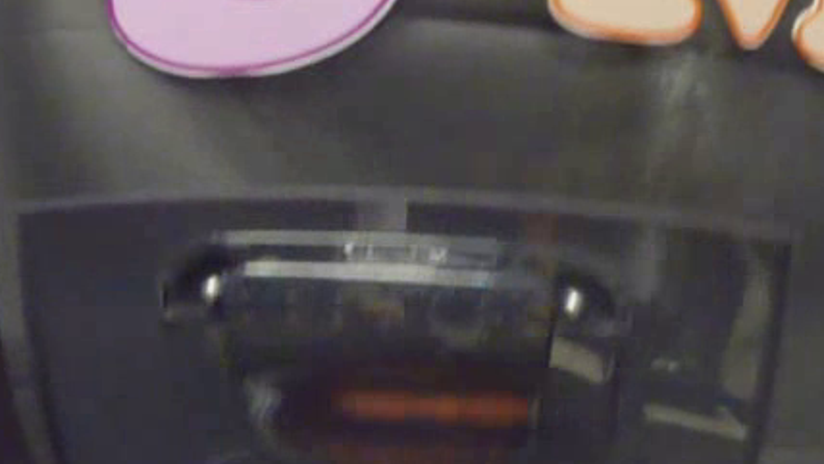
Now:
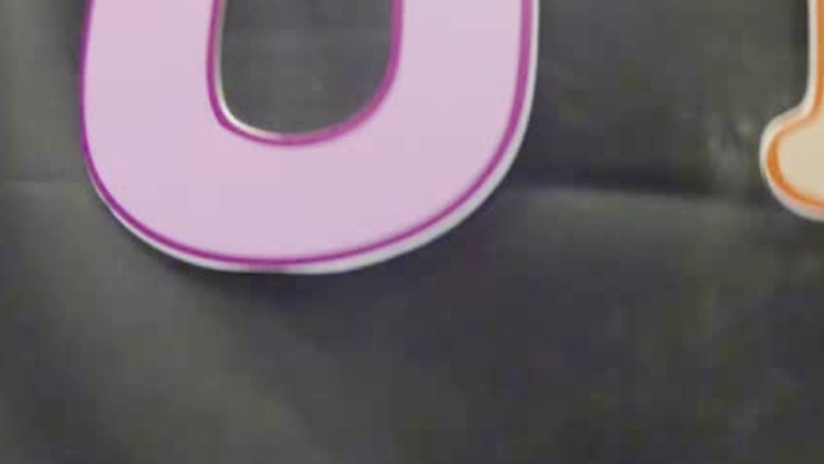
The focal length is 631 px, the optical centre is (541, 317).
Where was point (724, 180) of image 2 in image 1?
[536, 15]
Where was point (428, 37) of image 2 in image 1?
out of view
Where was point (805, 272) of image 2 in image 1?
[598, 78]
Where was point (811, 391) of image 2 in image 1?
[600, 162]
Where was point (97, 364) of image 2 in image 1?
[104, 155]
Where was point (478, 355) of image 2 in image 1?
[365, 128]
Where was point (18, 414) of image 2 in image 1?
[33, 206]
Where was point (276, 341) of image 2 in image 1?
[234, 125]
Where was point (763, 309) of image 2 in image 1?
[560, 100]
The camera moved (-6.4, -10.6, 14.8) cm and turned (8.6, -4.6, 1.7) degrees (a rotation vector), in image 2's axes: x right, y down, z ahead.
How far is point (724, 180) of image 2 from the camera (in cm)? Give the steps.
In image 1: (536, 15)
Lens distortion: too large to triangulate
Estimated depth ~ 27.9 cm
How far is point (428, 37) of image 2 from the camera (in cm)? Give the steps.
In image 1: out of view, so can't triangulate
Estimated depth ~ 26.3 cm
